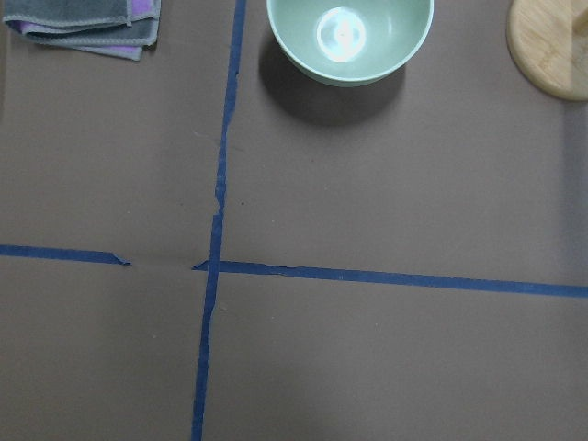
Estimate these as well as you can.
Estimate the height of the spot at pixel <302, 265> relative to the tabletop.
0.000 m
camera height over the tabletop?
0.377 m
